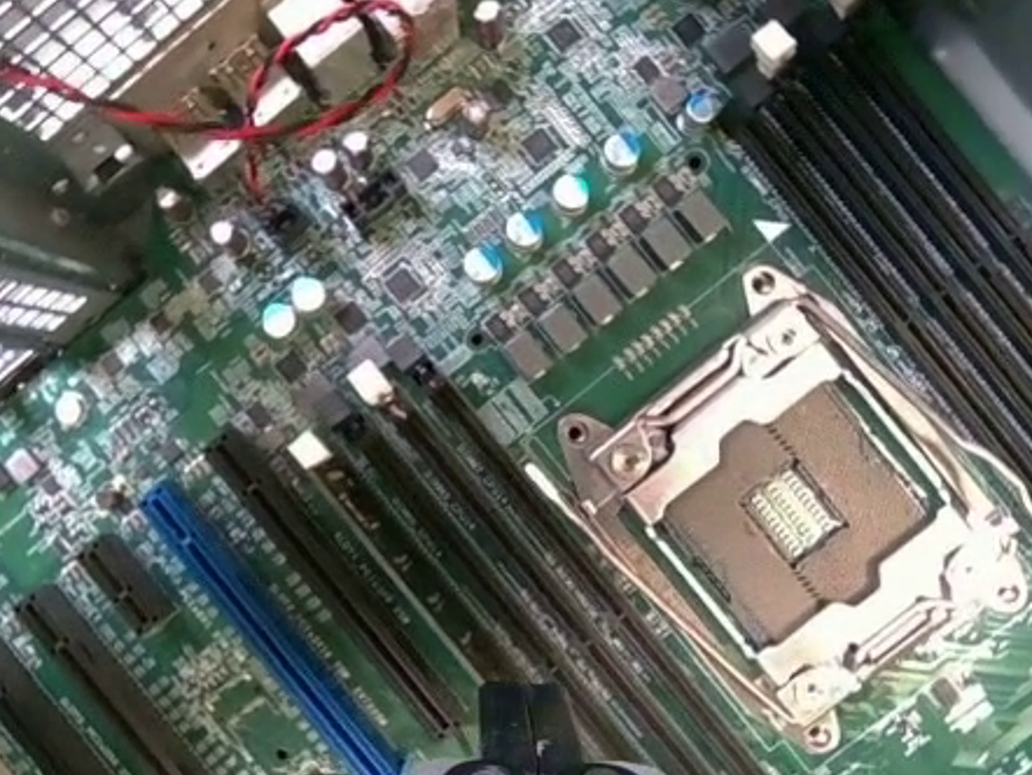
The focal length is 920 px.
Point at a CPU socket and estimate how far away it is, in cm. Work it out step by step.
Position in the image: (785, 496)
Endpoints: (686, 376), (903, 650)
Span in pixels = √((903 - 686)² + (650 - 376)²) = 350 px
Physical span ≈ 8.3 cm
Distance = focal length × physical span / span in pixels = 920 × 8.3 / 350 = 21.8 cm
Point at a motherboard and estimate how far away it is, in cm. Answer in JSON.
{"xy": [547, 383], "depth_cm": 22.2}
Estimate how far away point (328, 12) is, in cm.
19.2
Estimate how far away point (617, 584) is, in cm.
22.2
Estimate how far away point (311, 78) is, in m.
0.203
